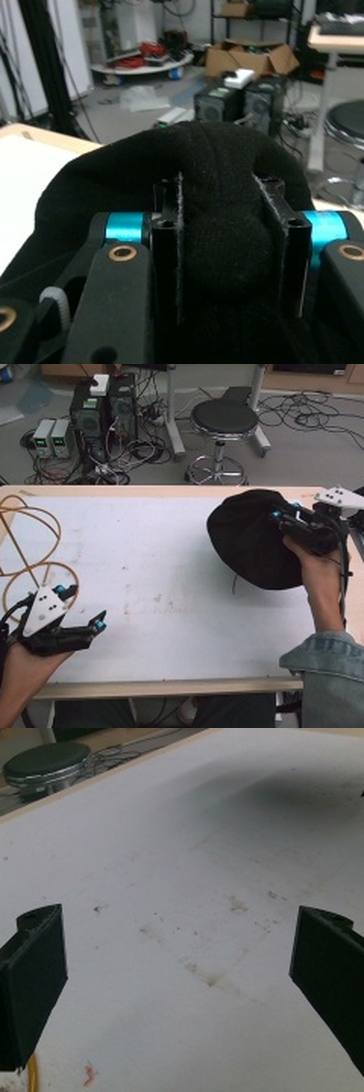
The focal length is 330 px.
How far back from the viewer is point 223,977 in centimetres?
22.3

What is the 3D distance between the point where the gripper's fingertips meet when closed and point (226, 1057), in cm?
10.6

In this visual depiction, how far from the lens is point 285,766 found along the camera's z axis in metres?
0.471

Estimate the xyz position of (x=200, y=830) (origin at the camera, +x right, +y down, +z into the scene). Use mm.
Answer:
(20, -87, 364)

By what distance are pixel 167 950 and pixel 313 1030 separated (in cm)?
10.5

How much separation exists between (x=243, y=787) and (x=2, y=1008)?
42.3 cm

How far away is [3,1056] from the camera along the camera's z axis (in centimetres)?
6.8

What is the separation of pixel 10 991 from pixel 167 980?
6.43 inches

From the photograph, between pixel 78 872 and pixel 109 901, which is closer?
pixel 109 901

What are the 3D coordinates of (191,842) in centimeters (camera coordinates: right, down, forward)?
(0.9, -7.0, 34.7)

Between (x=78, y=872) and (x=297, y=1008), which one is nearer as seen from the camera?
(x=297, y=1008)

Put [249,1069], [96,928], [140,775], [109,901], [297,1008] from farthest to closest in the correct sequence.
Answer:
[140,775] > [109,901] > [96,928] > [297,1008] > [249,1069]

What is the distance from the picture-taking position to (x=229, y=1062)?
0.183 meters

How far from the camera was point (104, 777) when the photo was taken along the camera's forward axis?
50.5 cm

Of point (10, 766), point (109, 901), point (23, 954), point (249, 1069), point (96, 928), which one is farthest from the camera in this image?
point (10, 766)

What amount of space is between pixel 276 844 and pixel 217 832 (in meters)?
0.063

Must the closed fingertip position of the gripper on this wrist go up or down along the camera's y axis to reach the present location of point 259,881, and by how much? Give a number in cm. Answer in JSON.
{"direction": "up", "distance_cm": 3.2}

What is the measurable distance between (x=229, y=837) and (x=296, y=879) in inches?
3.43

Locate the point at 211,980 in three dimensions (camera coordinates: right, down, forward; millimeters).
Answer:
(19, 47, 222)

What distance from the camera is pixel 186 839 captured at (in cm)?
35.2

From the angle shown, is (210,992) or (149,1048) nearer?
(149,1048)

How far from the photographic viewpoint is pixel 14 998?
0.067 m

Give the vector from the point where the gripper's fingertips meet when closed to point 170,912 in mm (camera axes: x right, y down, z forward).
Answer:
(-7, -6, 159)

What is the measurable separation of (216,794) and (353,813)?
157 mm

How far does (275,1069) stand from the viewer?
0.179 metres

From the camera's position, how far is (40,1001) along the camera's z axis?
7.9 centimetres

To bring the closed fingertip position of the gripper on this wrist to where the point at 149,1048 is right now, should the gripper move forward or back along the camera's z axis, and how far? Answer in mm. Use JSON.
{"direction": "forward", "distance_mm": 76}
